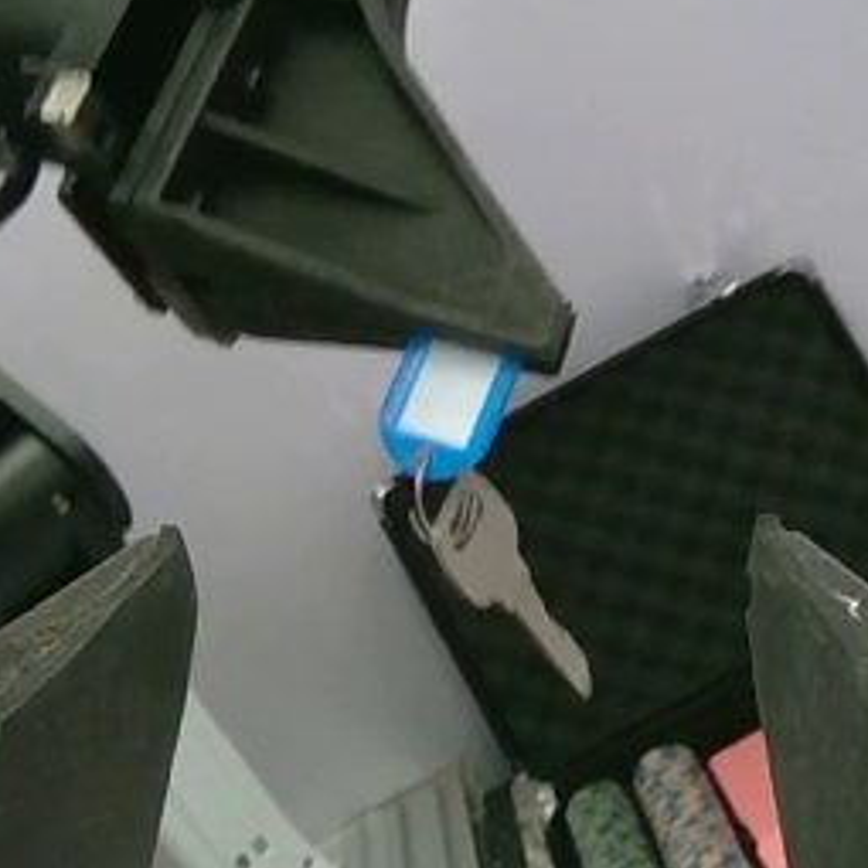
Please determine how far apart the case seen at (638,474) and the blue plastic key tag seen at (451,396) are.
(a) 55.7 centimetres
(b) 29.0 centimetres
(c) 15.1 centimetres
a
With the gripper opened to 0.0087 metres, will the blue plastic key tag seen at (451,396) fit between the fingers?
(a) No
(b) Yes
a
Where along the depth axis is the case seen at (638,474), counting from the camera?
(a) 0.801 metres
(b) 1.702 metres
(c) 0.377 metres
a
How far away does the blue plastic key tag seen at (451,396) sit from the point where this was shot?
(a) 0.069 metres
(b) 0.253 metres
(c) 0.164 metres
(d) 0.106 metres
b
